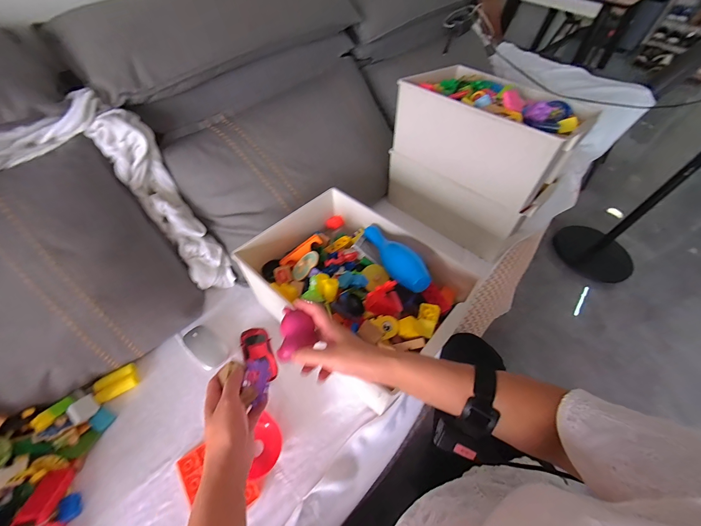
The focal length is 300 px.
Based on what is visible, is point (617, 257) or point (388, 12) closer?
point (388, 12)

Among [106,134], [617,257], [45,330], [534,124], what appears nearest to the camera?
[45,330]

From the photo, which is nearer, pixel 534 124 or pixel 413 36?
pixel 534 124

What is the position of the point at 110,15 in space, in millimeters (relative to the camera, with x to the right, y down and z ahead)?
(-442, -456, 557)

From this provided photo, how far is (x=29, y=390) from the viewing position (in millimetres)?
485

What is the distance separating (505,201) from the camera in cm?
69.5

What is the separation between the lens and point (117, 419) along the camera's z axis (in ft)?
1.780

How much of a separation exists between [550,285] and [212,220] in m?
1.346

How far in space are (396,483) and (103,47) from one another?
1.163 m

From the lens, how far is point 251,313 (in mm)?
706

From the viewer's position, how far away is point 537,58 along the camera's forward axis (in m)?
1.231

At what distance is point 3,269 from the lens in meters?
0.462

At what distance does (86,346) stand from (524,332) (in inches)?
51.31

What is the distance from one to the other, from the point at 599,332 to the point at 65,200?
1665 millimetres

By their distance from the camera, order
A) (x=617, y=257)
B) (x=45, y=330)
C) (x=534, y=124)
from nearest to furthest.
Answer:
(x=45, y=330), (x=534, y=124), (x=617, y=257)

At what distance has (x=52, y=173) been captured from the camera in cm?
52.4

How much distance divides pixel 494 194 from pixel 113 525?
92.4cm

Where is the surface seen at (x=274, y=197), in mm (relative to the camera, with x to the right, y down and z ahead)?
(-184, -157, 730)

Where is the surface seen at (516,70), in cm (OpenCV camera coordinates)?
(67.6, -78.1, 122.7)

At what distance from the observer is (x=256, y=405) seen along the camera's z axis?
0.423m

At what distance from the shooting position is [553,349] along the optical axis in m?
1.139

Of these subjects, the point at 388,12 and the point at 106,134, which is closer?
the point at 106,134

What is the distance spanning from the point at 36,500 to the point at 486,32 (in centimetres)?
186.4
